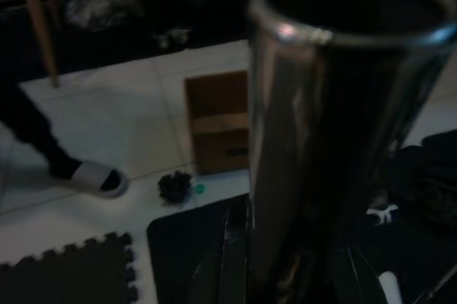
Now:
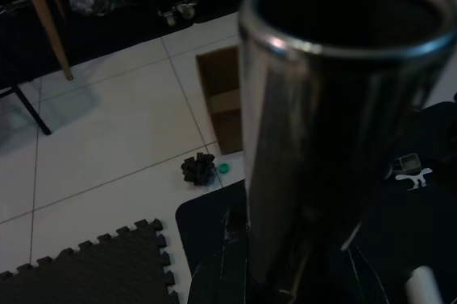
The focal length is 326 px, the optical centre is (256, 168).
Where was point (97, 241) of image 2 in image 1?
[61, 251]
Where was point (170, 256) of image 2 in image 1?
[136, 272]
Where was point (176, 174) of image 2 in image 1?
[151, 190]
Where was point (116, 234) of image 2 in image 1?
[82, 245]
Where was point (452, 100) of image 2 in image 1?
[420, 144]
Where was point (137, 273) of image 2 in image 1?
[99, 286]
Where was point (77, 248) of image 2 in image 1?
[39, 257]
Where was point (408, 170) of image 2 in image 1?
[376, 205]
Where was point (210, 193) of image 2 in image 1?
[184, 212]
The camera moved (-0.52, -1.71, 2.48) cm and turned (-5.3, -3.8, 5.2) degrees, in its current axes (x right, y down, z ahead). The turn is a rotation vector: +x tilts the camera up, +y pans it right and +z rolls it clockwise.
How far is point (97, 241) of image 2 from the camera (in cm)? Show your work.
In image 1: (61, 251)
Lens distortion: small
With the camera's turn undone = (61, 251) rotated by (5.3, 3.8, -5.2) degrees = (99, 233)
Parallax in y = 233 − 241 = -8 px, too small to triangulate
Depth by eye ≈ 89.0 cm
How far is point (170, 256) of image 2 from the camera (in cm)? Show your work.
In image 1: (136, 272)
Lens distortion: small
With the camera's turn undone = (136, 272) rotated by (5.3, 3.8, -5.2) degrees = (171, 247)
Parallax in y = 247 − 256 = -9 px, too small to triangulate
Depth by eye ≈ 83.7 cm
